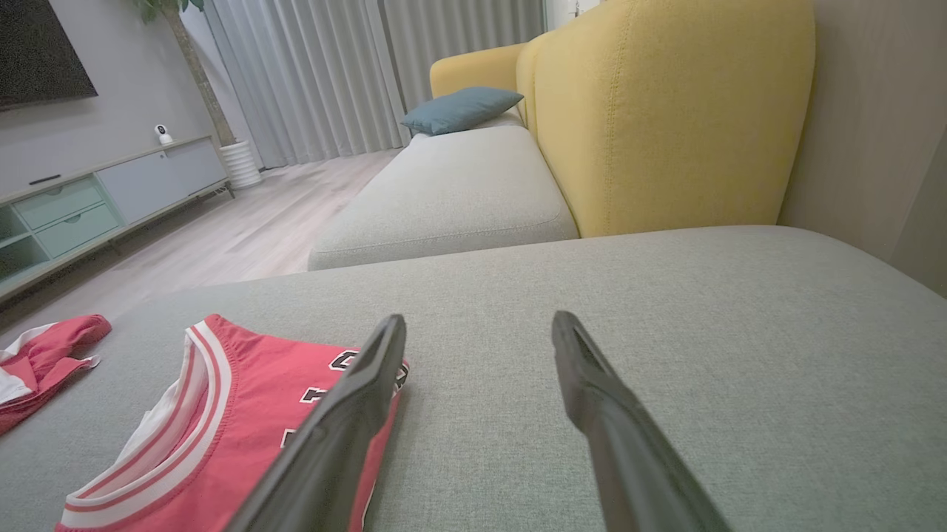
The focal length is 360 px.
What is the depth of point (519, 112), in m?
1.964
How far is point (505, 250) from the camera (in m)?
0.520
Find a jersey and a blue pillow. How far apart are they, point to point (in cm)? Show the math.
Jersey: at (211, 434), depth ≈ 25.4 cm
Blue pillow: at (462, 109), depth ≈ 165.3 cm
Difference across the image ≈ 95.7 cm
Depth difference = 165.3 - 25.4 = 139.9 cm
Straight-line distance = √(difference across the image² + depth difference²) = √(95.7² + 139.9²) = 169.5 cm
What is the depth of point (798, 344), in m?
0.284
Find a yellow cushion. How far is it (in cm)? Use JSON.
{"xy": [675, 76], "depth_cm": 48.8}
